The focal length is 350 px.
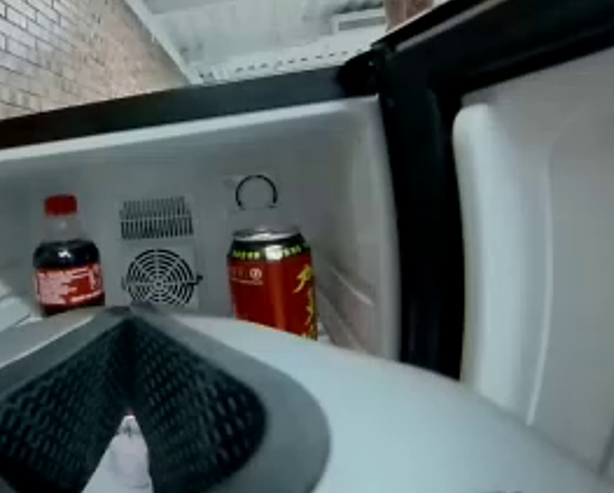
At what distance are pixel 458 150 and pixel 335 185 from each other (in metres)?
0.15

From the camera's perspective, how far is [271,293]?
26.7 centimetres

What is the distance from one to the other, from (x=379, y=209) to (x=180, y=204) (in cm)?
25.2

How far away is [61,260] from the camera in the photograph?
0.805 ft

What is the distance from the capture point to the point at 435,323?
17.8cm

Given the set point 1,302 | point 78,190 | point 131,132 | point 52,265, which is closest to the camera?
point 131,132

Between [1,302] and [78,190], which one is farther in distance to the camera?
[78,190]

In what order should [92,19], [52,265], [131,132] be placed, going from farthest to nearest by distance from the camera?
[92,19], [52,265], [131,132]

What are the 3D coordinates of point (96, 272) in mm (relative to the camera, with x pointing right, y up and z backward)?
(-172, -31, -271)

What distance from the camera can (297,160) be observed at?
0.39 meters

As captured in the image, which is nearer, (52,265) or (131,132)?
(131,132)

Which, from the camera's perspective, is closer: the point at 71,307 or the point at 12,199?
the point at 71,307

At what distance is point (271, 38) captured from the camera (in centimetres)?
319.1

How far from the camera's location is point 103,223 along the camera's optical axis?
0.38 meters

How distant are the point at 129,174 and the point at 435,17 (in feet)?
1.14

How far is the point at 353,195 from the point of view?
0.24m

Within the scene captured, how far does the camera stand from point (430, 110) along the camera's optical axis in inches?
5.86

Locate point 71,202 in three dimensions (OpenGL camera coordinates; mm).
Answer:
(-196, 29, -256)

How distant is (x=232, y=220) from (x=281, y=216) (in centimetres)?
5.5

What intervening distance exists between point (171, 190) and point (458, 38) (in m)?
0.33

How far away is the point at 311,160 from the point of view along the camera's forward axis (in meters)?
0.33

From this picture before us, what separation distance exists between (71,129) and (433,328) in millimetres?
224

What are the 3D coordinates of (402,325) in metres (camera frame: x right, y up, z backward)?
(0.057, -0.047, -0.230)
